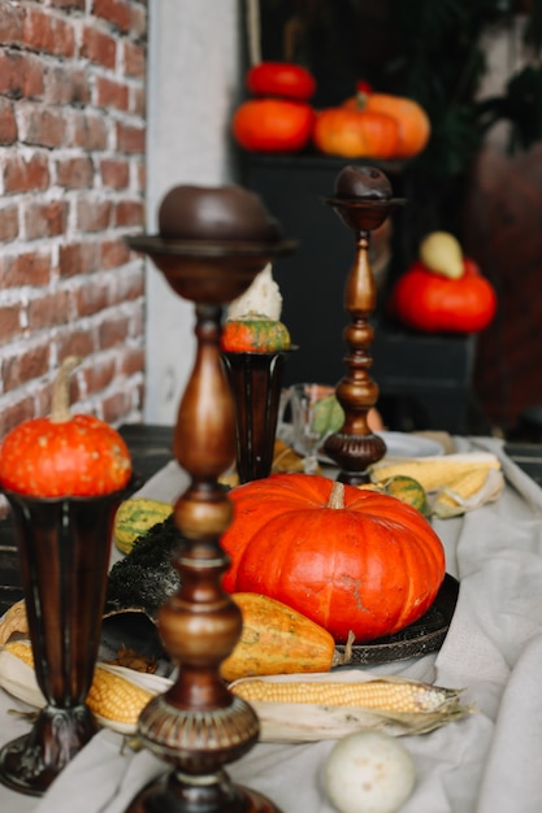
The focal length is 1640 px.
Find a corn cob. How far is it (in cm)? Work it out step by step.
Position in the image: (346, 695)
Edge pixels: (232, 690), (445, 698)
Span in the image = sqrt((445 - 232)^2 + (698 - 690)^2) = 213 px
Physical span: about 20.0 cm
Distance from the camera = focal length * physical span / span in the image = 1640 * 20.0 / 213 = 154.0 cm
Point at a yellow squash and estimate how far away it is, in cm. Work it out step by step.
Position in the image: (277, 640)
Edge pixels: (241, 635), (343, 661)
Span in the image = sqrt((343 - 241)^2 + (661 - 635)^2) = 105 px
Physical span: about 10.3 cm
Distance from the camera = focal length * physical span / span in the image = 1640 * 10.3 / 105 = 160.9 cm
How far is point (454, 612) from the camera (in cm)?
176.9
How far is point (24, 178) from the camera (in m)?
2.265
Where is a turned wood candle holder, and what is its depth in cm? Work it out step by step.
Position in the image: (358, 343)
Edge pixels: (352, 483), (363, 198)
Span in the image = sqrt((363 - 352)^2 + (483 - 198)^2) = 285 px
Physical span: about 36.7 cm
Distance from the camera = focal length * physical span / span in the image = 1640 * 36.7 / 285 = 211.2 cm
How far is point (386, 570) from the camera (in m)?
1.673
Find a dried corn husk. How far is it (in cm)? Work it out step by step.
Position in the image: (352, 717)
Edge pixels: (256, 712), (472, 709)
Span in the image = sqrt((472 - 256)^2 + (712 - 709)^2) = 216 px
Physical span: about 20.0 cm
Distance from the camera = focal length * physical span / span in the image = 1640 * 20.0 / 216 = 151.9 cm
